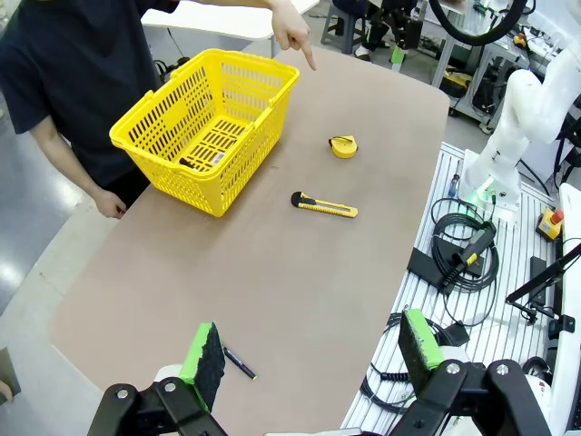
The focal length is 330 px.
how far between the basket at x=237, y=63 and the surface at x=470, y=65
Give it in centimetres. Somewhere around 237.0 cm.
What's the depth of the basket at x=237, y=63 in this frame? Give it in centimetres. Depth: 69.7 cm.
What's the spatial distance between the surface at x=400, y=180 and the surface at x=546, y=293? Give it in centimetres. roughly 58.4 cm
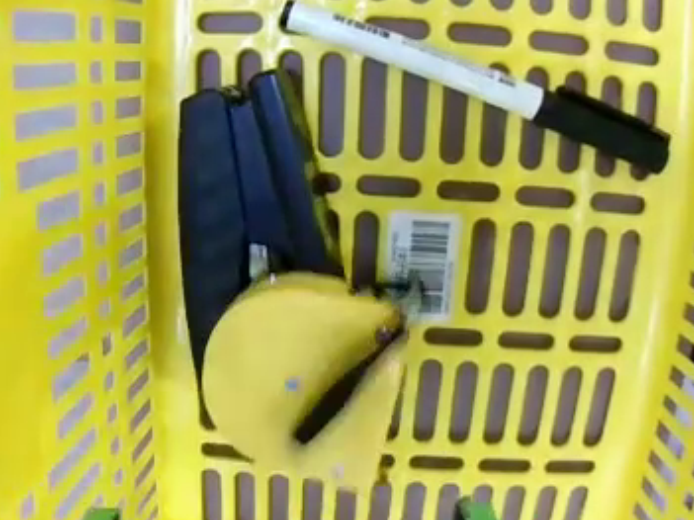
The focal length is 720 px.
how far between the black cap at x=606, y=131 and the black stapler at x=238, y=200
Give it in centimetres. Somewhere around 12.2 cm.
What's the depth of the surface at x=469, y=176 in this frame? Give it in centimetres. Depth: 24.3 cm.
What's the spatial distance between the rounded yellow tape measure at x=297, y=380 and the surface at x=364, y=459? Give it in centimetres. roughly 4.1 cm
